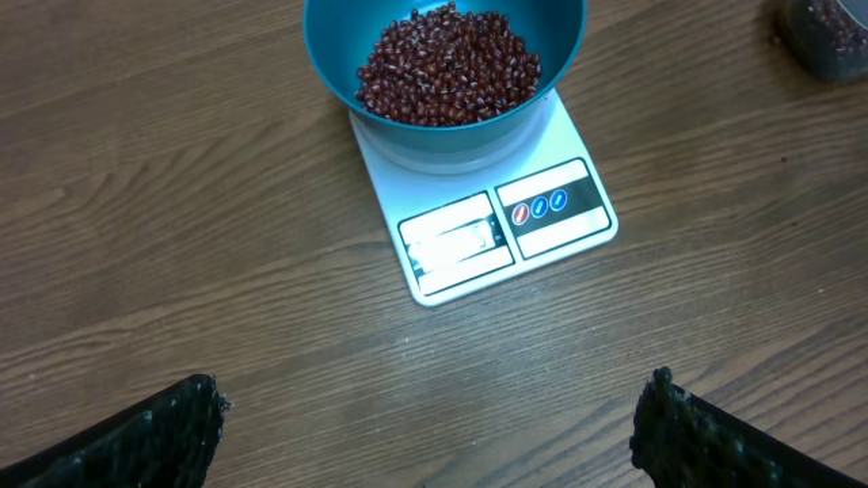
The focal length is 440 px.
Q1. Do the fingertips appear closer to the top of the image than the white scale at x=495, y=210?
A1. No.

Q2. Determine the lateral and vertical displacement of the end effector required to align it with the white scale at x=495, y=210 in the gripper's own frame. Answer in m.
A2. Right by 0.042 meters, then down by 0.042 meters.

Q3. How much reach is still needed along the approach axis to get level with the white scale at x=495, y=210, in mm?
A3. 218 millimeters.

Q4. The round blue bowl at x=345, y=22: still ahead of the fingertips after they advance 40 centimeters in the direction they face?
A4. No.

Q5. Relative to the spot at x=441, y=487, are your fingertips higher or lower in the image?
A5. Higher.

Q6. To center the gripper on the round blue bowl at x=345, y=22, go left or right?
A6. Left.

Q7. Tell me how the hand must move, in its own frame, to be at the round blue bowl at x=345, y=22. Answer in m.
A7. Left by 0.061 meters, then up by 0.077 meters, then forward by 0.261 meters.

